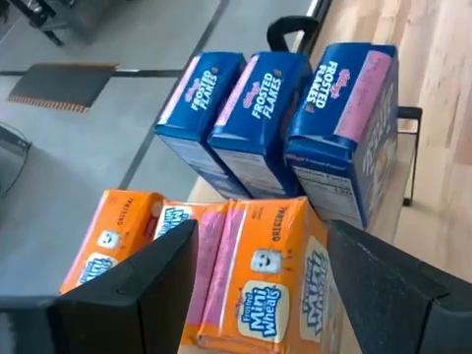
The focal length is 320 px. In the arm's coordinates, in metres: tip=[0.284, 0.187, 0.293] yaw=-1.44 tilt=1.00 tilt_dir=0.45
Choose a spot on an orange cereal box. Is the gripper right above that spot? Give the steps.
Orange cereal box: pixel (208, 214)
Going straight down, the gripper lands at: (300, 267)
Error right in the image: about -0.042 m
Error up in the image: about 0.031 m
Image right, in the arm's axes = (cos(yaw), sin(yaw)) = (cos(-1.44), sin(-1.44)) = (0.130, -0.991)
Image up, in the arm's axes = (-sin(yaw), cos(yaw)) = (0.991, 0.130)
Move = error right * image right + error up * image up = -0.042 * (0.130, -0.991) + 0.031 * (0.991, 0.130) = (0.025, 0.046) m
New position = tip + move = (0.284, 0.187) + (0.025, 0.046) = (0.309, 0.233) m
Distance to move = sqrt(0.025^2 + 0.046^2) = 0.052 m
Lined up (within 0.02 m)? 0.052 >= 0.02, so no
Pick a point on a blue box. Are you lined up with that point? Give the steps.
Blue box: pixel (341, 147)
Going straight down, the gripper lands at: (300, 267)
Error right in the image: about 0.028 m
Error up in the image: about 0.052 m
Image right, in the arm's axes = (cos(yaw), sin(yaw)) = (cos(-1.44), sin(-1.44)) = (0.130, -0.991)
Image up, in the arm's axes = (-sin(yaw), cos(yaw)) = (0.991, 0.130)
Move = error right * image right + error up * image up = 0.028 * (0.130, -0.991) + 0.052 * (0.991, 0.130) = (0.055, -0.021) m
New position = tip + move = (0.284, 0.187) + (0.055, -0.021) = (0.339, 0.166) m
Distance to move = sqrt(0.055^2 + (-0.021)^2) = 0.059 m
Lined up (within 0.02 m)? 0.059 >= 0.02, so no
